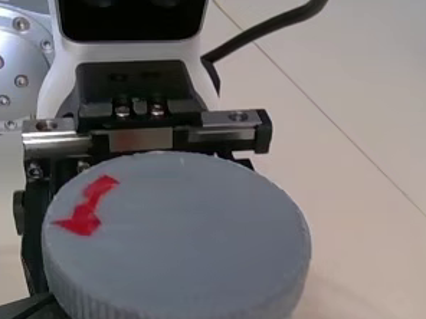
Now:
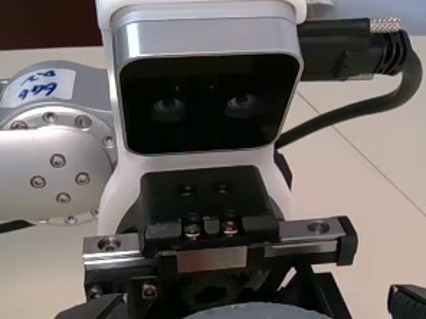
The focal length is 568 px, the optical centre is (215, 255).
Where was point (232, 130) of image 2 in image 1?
[161, 27]
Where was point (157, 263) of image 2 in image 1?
[91, 142]
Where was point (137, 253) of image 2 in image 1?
[72, 133]
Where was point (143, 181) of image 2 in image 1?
[77, 71]
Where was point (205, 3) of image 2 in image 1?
out of view
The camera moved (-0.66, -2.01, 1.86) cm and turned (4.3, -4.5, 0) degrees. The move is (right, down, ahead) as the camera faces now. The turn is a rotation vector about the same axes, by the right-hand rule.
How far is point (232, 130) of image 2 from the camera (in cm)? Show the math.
Match in image 1: (161, 27)
Lens distortion: small
With the camera's turn undone = (161, 27) rotated by (-4.3, 4.5, 0) degrees = (207, 76)
Parallax in y = 76 - 130 = -54 px
Pixels from centre = 76 - 255 = -179 px
Depth = (focal length * move down - pixels from centre * move ahead) / parallax = (568 * (-2.01) - (-179) * 1.86) / (-54) = (-1141.68 - (-332.94)) / (-54) = -808.74 / (-54) = 15.0 cm
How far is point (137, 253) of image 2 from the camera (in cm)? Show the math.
Match in image 1: (72, 133)
Lens distortion: small
With the camera's turn undone = (72, 133) rotated by (-4.3, 4.5, 0) degrees = (120, 179)
Parallax in y = 179 - 253 = -74 px
Pixels from centre = 179 - 255 = -76 px
Depth = (focal length * move down - pixels from centre * move ahead) / parallax = (568 * (-2.01) - (-76) * 1.86) / (-74) = (-1141.68 - (-141.36)) / (-74) = -1000.32 / (-74) = 13.5 cm
